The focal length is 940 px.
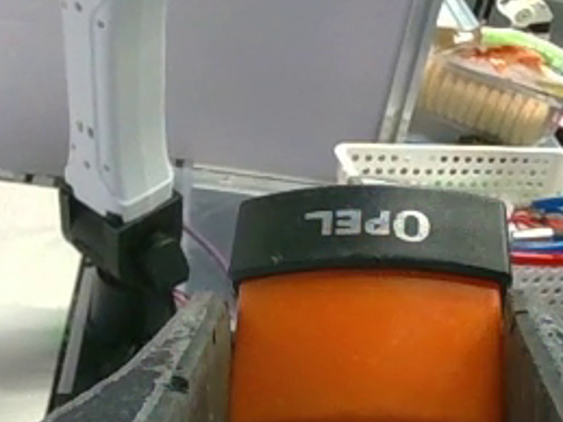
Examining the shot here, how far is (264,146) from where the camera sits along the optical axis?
1057 millimetres

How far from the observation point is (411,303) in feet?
0.46

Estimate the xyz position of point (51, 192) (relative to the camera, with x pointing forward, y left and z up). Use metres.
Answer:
(0.960, 0.226, 0.019)

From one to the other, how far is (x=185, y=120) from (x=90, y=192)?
368mm

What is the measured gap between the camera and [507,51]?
1.26m

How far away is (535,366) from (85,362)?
0.67 m

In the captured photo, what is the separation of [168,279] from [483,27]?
827 mm

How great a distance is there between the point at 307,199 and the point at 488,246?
1.17 inches

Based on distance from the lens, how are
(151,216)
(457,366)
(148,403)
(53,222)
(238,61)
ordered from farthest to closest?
(238,61)
(53,222)
(151,216)
(457,366)
(148,403)

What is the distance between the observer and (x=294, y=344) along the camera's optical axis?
0.458ft

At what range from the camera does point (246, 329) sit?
145 millimetres

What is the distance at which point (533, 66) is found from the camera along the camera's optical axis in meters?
1.24

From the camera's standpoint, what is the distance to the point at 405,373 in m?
0.14

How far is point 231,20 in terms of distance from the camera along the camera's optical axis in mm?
979

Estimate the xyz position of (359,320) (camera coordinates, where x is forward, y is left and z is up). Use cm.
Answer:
(13.9, -1.2, -1.6)

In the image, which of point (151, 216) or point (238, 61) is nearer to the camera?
point (151, 216)

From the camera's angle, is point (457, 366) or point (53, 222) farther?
point (53, 222)

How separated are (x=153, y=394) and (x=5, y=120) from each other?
3.172 ft

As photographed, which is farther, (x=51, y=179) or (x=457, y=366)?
(x=51, y=179)

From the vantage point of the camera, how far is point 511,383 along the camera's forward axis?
0.13 metres

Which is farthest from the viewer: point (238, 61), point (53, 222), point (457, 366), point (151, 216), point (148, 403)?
point (238, 61)

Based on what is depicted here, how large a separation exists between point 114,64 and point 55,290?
288 millimetres

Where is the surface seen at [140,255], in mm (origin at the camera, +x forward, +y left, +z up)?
(703, 101, -32)
